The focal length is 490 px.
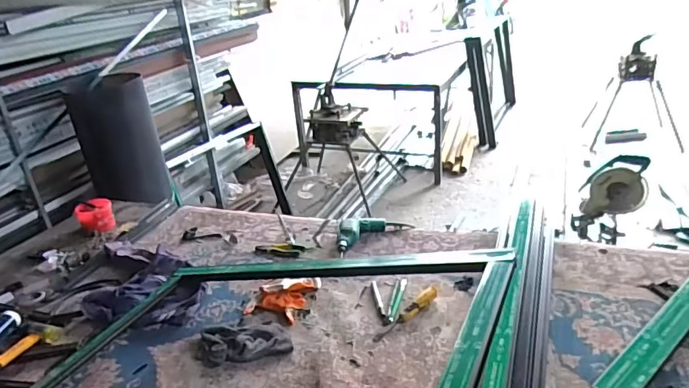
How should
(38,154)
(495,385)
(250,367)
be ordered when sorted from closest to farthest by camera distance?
(495,385) → (250,367) → (38,154)

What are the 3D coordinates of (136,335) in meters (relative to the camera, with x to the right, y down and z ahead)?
(-0.522, 0.355, 1.230)

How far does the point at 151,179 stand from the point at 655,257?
2017 millimetres

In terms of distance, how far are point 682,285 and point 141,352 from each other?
1326mm

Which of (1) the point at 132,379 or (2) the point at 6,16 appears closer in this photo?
(1) the point at 132,379

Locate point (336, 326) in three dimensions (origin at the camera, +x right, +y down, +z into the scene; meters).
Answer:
(-0.019, 0.325, 1.197)

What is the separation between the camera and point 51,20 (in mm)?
2162

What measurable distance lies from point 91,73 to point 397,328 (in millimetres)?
2082

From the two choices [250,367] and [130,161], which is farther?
[130,161]

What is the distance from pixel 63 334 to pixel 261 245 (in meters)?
0.602

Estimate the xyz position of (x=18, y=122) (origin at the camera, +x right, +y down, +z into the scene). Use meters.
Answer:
(-1.387, -0.304, 2.083)

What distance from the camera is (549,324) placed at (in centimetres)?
113.3

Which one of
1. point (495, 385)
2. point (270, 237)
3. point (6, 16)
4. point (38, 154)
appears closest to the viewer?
point (495, 385)

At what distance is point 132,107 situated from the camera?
2223mm

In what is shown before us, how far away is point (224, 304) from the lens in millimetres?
1326

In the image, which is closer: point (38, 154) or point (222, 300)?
point (222, 300)

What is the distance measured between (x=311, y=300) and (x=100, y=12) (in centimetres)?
193.1

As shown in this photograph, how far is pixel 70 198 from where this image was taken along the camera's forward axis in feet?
7.361

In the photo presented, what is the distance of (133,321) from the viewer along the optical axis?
126.8cm

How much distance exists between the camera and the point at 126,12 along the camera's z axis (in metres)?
2.516

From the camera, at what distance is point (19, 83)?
2121 millimetres

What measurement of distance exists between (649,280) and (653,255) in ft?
0.553

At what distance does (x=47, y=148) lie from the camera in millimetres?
2177
